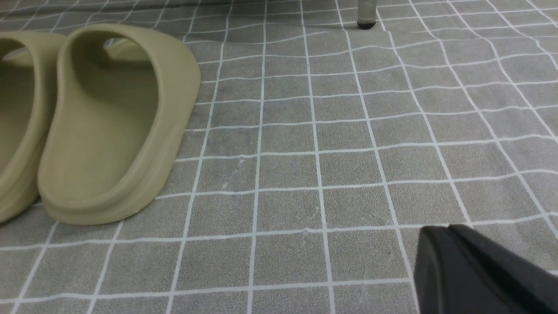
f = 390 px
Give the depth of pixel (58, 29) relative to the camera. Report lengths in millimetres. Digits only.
472
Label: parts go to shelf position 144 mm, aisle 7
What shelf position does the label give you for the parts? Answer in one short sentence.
The label gives a shelf position of 144 mm.
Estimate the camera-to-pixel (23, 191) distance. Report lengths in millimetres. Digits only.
257
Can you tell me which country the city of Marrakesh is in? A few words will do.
It is in Morocco
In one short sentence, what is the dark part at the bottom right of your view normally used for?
It looks like a gripper finger, which is normally used for grasping things.
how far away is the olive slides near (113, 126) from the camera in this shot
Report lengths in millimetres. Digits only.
306
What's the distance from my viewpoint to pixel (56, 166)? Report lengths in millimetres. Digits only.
266
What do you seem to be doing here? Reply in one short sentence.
I seem to be getting ready to handle the olive, hollow objects on the left, though nothing is being held yet.
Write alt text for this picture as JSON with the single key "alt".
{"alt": "Two olive, hollow rounded objects at the left of a grey surface marked with a grid of pale lines"}
